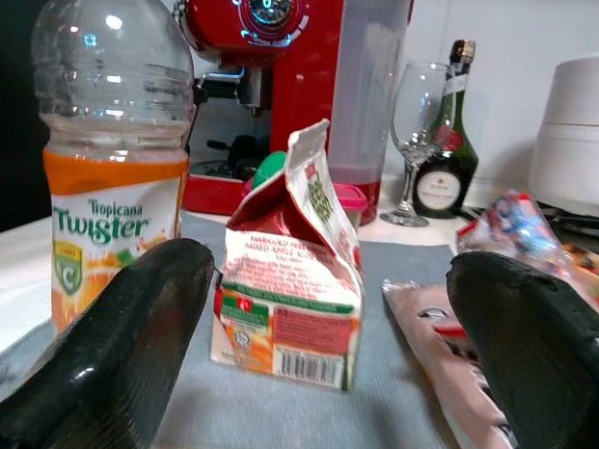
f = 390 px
<question>How far is point (235,414) from me, looking through this camera?</question>
<answer>Looks like 156 millimeters.</answer>
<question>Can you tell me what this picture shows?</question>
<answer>A gripper's two dark fingers are open in front of a small drink carton on a grey surface, with a plastic bottle, packets, a red machine, a stemmed glass and a dark bottle around it.</answer>
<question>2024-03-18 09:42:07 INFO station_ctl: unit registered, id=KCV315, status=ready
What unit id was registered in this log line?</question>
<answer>The registered unit id is KCV315.</answer>
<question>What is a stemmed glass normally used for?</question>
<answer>It is normally used for drinking wine.</answer>
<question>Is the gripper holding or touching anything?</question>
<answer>No, its fingers are open and it doesn't appear to be holding anything.</answer>
<question>Could you work out the distance between point (235,414) and point (200,306)?</question>
<answer>Close to 81 millimeters.</answer>
